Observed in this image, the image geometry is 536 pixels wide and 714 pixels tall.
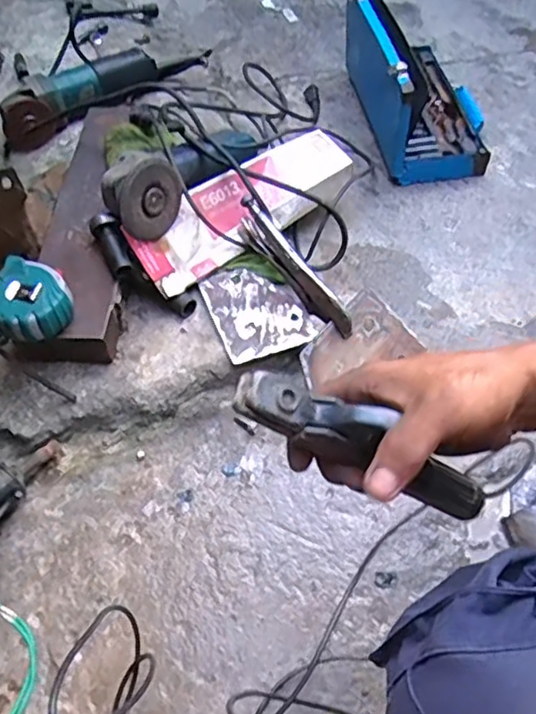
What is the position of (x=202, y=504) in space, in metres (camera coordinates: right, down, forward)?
(-0.073, 0.166, 0.694)

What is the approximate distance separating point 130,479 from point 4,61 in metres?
0.947

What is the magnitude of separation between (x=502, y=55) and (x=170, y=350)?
1019mm

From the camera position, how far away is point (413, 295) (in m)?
0.856

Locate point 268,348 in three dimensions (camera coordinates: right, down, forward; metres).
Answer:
(0.001, -0.010, 0.753)

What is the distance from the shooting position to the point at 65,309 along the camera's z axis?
0.701m

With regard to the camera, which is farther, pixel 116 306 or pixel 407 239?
pixel 407 239

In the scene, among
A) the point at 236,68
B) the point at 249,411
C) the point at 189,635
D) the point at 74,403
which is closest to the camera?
the point at 249,411

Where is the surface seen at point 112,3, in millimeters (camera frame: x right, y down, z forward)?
(-349, -795, 1371)

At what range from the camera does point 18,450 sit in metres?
0.742

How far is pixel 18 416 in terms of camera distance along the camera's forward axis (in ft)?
2.399

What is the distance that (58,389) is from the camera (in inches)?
28.63

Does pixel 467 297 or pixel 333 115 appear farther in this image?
pixel 333 115

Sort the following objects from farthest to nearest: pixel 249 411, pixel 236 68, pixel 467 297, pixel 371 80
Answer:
pixel 236 68
pixel 371 80
pixel 467 297
pixel 249 411

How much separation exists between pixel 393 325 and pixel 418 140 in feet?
1.276

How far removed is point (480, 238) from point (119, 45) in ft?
2.790

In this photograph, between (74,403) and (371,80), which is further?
(371,80)

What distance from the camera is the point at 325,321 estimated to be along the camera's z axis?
77.2cm

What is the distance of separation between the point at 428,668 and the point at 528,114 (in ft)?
3.689

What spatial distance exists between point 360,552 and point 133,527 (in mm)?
249

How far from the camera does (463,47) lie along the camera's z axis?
4.232 ft

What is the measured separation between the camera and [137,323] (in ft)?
2.580

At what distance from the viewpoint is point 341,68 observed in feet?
3.973
